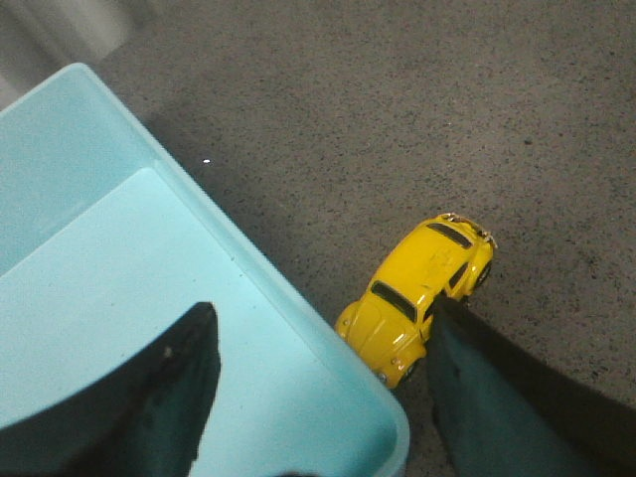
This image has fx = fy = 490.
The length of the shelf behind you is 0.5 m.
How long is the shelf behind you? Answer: 0.5 m
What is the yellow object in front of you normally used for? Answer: Playing with or displaying.
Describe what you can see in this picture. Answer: A yellow toy car sits on a dark speckled surface beside a pale blue tray, with dark blurry gripper fingers at the bottom.
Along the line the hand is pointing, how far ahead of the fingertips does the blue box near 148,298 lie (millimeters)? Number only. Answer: 194
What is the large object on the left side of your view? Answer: It is a pale blue open tray or bin.
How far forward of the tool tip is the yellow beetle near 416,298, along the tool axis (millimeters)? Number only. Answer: 117
